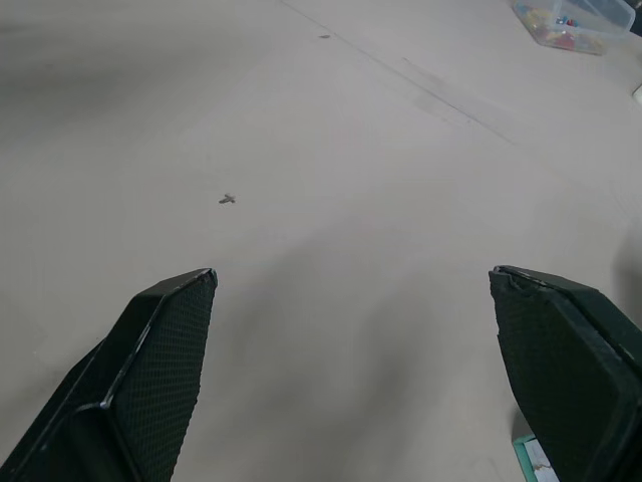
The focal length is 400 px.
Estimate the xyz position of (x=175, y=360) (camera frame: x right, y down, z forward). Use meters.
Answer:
(-0.027, 0.023, 0.075)

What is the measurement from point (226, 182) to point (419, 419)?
0.486 feet

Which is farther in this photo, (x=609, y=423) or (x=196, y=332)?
(x=196, y=332)

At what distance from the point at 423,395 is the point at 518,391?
83 mm

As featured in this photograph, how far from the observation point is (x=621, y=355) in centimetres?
6.0

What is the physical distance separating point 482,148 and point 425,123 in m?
0.05

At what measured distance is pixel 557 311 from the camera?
7.0 centimetres

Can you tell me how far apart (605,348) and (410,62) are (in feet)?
1.11

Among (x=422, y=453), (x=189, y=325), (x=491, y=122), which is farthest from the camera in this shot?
(x=491, y=122)

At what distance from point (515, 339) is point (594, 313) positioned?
0.069 feet

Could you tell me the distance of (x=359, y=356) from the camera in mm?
166

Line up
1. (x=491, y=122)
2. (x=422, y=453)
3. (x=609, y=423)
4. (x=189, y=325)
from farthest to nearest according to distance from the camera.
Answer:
(x=491, y=122), (x=422, y=453), (x=189, y=325), (x=609, y=423)

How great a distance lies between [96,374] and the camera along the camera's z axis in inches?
2.37

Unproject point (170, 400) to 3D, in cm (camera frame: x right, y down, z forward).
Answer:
(-2.7, 2.9, 7.1)

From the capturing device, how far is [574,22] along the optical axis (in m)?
0.49

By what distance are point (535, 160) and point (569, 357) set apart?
27.1cm

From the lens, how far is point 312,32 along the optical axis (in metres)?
0.34

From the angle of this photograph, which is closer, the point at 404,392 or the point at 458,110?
the point at 404,392

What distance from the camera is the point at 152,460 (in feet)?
0.21

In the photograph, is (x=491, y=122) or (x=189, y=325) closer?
(x=189, y=325)

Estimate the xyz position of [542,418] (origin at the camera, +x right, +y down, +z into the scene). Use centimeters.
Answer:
(4.3, 3.4, 7.5)

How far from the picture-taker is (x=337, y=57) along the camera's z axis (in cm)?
32.9

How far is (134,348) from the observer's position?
63 millimetres
